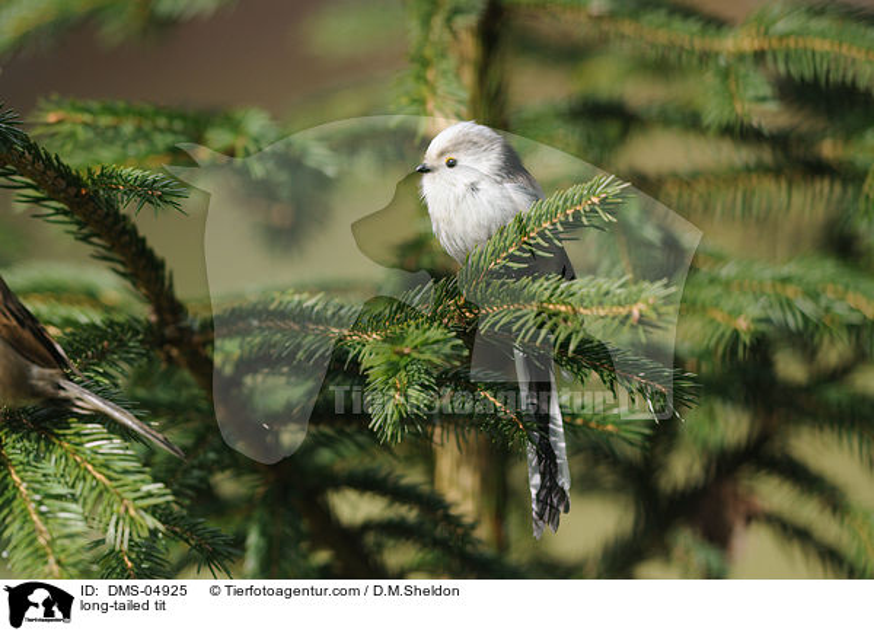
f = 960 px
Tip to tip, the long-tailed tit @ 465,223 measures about 0.138 meters.
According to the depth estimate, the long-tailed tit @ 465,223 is 0.312 meters from the camera.
